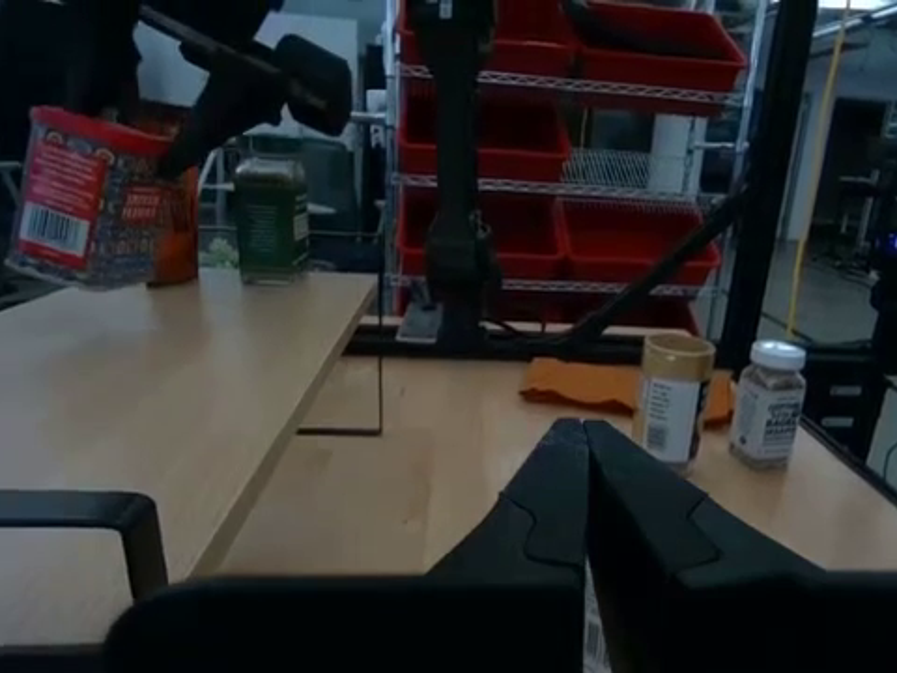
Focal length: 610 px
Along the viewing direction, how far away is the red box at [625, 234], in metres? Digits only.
2.406

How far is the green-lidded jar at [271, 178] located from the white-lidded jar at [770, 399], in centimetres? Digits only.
43.7

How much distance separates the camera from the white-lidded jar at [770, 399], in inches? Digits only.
20.7

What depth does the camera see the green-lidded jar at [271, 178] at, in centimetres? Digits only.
42.7

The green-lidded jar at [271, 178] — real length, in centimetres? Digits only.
10.3

